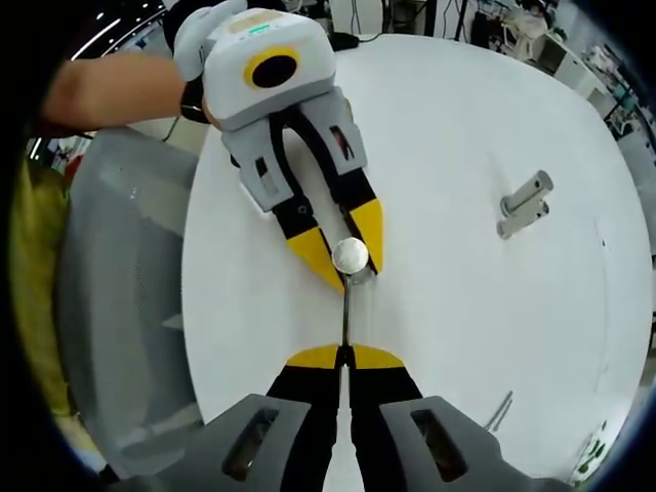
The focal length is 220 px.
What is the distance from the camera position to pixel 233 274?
18.7cm

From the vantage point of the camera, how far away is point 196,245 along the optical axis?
20.0 centimetres

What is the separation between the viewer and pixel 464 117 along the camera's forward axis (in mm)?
199

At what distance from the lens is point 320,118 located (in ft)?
0.40

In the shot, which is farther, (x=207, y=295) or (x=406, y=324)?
(x=207, y=295)

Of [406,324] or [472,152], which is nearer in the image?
[406,324]

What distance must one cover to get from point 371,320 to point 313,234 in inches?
3.36

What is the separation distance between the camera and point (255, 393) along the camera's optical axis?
0.520 ft

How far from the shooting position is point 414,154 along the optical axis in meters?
0.19

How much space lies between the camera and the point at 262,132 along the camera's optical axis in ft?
0.38

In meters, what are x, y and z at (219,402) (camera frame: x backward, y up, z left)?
(-0.159, -0.160, 0.125)

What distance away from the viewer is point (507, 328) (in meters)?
0.14

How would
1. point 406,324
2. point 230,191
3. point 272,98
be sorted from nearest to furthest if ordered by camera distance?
1. point 272,98
2. point 406,324
3. point 230,191

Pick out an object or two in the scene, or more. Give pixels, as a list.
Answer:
- cotter pin [346,308]

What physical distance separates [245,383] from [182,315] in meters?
0.10

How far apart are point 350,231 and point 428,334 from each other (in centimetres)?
10.6

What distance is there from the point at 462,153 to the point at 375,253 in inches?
6.26

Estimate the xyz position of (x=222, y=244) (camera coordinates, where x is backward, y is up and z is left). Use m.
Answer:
(-0.196, 0.005, 0.117)
